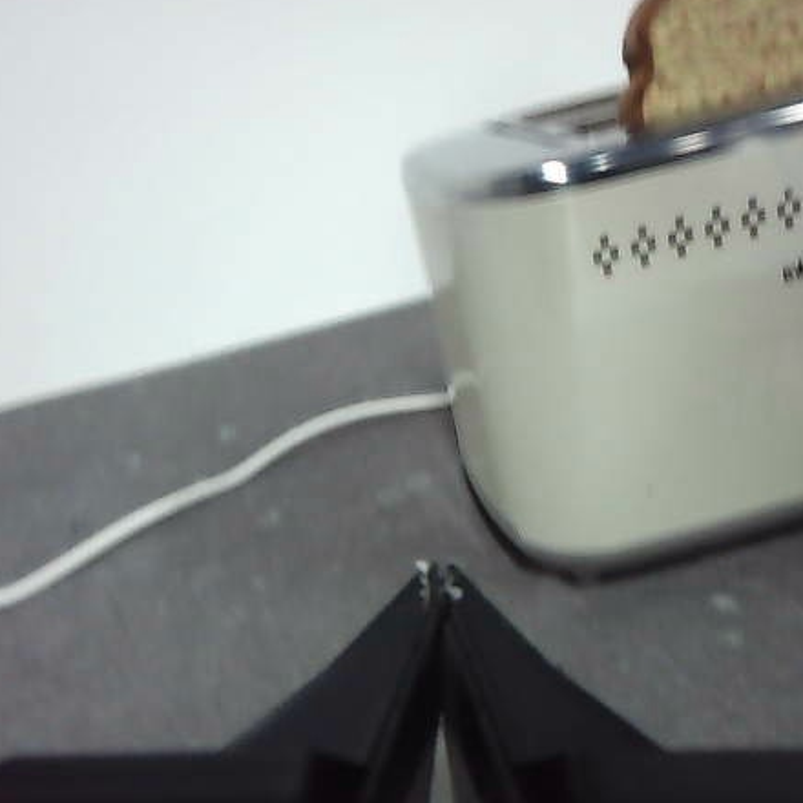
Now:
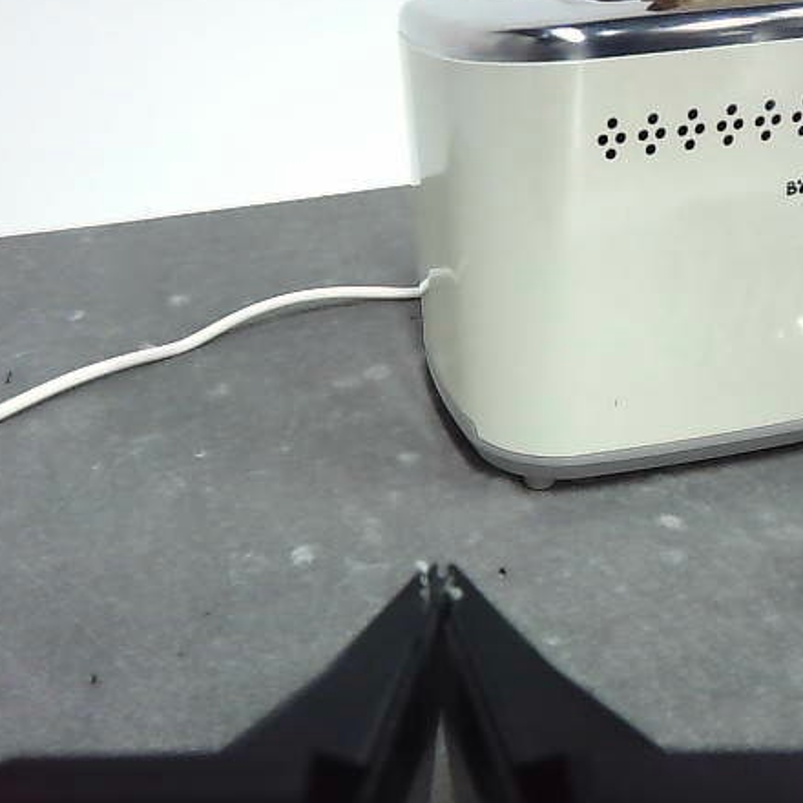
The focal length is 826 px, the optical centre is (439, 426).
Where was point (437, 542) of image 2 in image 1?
hidden
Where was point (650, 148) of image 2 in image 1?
[644, 258]
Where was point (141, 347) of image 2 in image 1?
[195, 481]
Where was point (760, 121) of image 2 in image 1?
[745, 219]
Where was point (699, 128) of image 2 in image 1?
[688, 234]
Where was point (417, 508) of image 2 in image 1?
hidden
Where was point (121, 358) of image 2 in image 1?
[177, 494]
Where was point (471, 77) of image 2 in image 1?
[471, 213]
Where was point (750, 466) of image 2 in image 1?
[797, 537]
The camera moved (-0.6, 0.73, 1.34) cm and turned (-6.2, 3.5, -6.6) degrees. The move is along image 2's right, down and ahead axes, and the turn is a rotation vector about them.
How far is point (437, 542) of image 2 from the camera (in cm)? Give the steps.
In image 1: hidden, so can't triangulate
Depth by eye ~ 32.4 cm
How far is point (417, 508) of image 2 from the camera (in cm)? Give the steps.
In image 1: hidden, so can't triangulate
Depth by eye ~ 34.4 cm
